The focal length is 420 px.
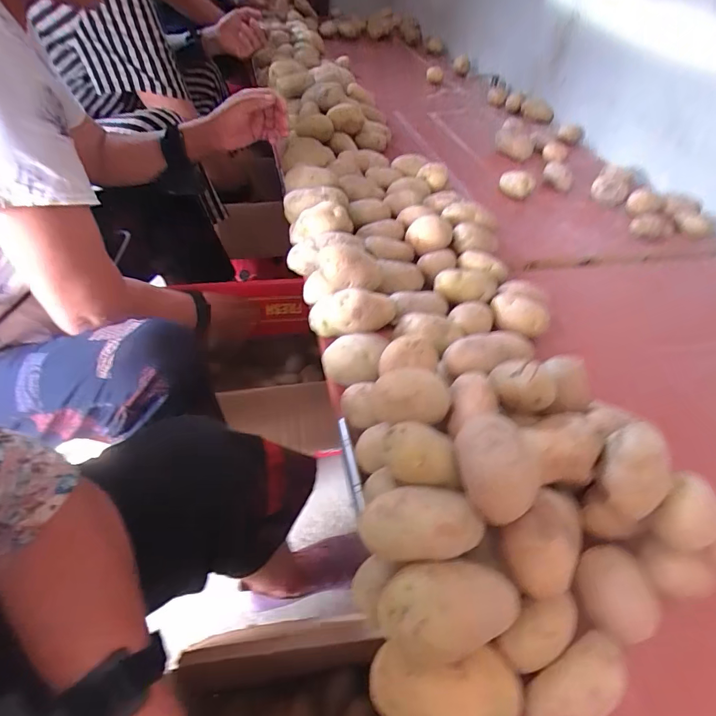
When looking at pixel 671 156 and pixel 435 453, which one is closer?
pixel 435 453

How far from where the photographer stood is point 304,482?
1.541 feet

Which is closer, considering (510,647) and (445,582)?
(445,582)

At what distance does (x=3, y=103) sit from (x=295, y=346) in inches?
25.53

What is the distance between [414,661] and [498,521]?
0.10m

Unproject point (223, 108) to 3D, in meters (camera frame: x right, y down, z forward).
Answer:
(-0.211, -0.392, 0.659)

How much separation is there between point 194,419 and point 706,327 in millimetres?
697

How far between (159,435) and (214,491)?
7.6 cm

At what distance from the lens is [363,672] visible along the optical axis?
540mm

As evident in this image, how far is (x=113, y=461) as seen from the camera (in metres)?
0.37

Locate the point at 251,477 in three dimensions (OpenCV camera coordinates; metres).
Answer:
(-0.102, 0.114, 0.403)

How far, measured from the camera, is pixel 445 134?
1040mm

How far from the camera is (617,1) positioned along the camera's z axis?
93.6cm

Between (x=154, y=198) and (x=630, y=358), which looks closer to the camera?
(x=630, y=358)

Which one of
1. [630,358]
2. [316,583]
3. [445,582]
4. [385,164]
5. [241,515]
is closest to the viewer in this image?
[445,582]

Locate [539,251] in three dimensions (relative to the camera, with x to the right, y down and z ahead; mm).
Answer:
(301, -177, 695)

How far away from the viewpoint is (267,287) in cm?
83.8

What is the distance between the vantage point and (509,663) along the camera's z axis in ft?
0.95

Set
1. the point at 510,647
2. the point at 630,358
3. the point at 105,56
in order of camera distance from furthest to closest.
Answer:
the point at 105,56, the point at 630,358, the point at 510,647

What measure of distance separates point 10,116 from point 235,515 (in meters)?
0.41

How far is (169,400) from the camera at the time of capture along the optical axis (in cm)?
42.9

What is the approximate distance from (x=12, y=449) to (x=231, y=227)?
0.91m

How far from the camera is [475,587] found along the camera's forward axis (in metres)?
0.26
